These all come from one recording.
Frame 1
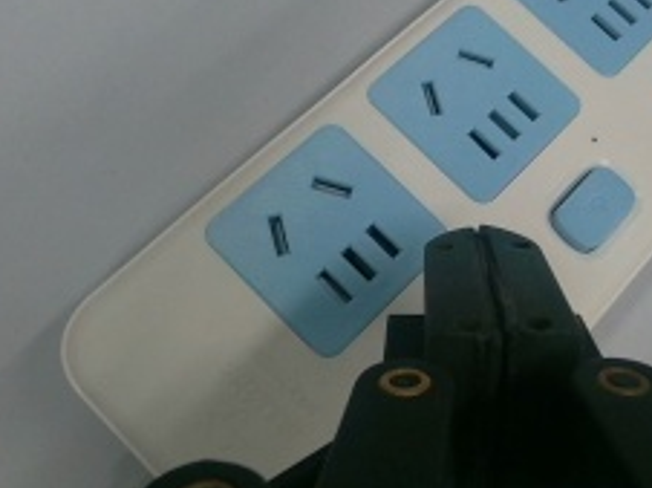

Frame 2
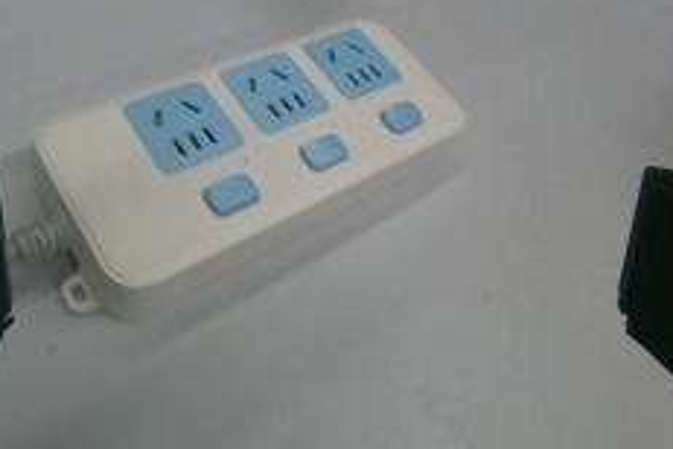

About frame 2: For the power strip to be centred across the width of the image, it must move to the right.
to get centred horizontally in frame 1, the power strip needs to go left.
